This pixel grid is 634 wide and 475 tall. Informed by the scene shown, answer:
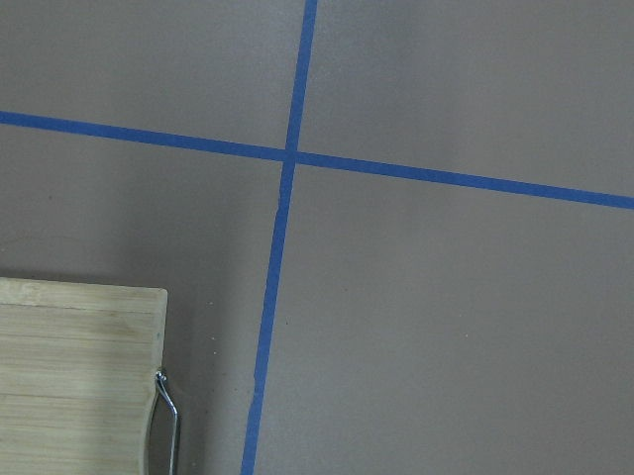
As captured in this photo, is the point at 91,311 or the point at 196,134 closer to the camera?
the point at 91,311

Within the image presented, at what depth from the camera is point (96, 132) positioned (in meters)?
0.374

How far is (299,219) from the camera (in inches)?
14.96

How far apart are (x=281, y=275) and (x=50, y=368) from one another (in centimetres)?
19.0

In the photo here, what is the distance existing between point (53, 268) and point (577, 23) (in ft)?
1.614

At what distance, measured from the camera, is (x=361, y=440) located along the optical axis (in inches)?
14.72

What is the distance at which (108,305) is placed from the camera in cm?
35.2

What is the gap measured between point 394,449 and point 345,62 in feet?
1.070

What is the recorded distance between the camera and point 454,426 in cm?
37.9

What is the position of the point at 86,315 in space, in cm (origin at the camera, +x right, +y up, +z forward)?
(-17.7, -6.1, 35.0)

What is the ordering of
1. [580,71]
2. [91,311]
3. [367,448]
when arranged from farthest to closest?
[580,71] → [367,448] → [91,311]

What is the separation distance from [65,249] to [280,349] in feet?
0.629

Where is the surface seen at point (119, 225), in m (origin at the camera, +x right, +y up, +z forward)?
(-0.161, 0.009, 0.371)

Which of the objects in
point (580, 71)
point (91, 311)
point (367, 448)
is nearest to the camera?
point (91, 311)

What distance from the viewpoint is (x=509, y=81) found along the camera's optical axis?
395 millimetres

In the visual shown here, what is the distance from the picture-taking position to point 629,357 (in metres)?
0.390

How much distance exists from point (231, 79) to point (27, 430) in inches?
12.52

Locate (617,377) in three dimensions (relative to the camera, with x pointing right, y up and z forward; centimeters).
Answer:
(25.7, -12.1, 38.8)

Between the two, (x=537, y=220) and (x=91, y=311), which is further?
(x=537, y=220)

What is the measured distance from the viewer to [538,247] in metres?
0.390

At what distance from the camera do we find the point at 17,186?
36.9 cm

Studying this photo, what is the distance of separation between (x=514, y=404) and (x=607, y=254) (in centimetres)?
15.2

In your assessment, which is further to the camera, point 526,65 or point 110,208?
point 526,65
